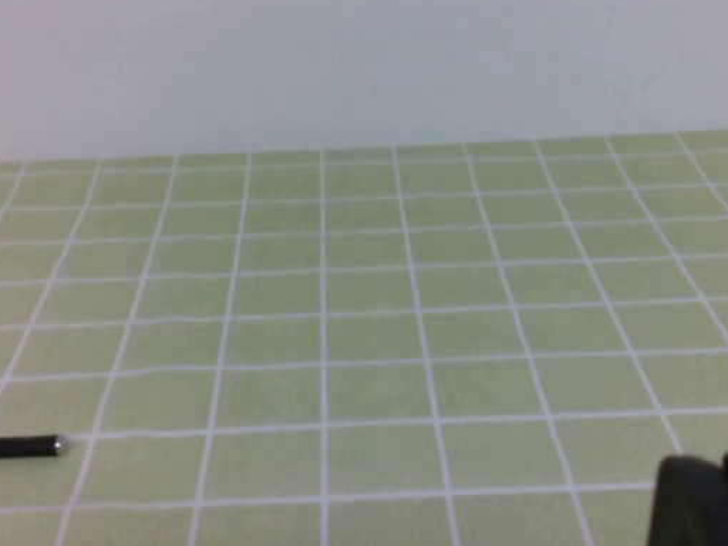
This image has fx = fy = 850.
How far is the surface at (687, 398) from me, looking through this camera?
approximately 37.1 cm
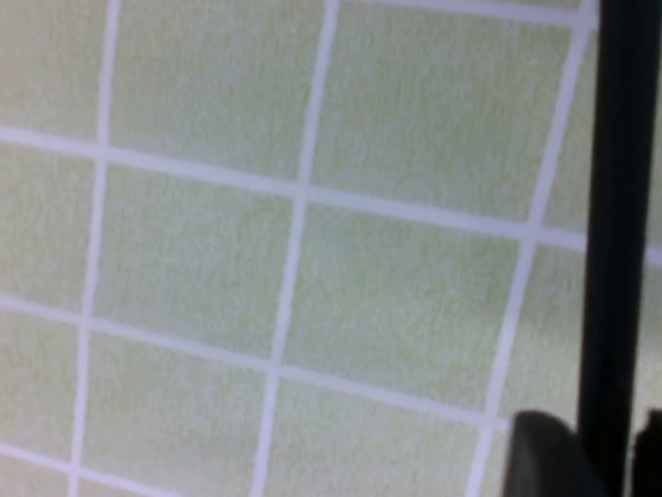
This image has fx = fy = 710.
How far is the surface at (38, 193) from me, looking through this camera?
approximately 17.0 cm
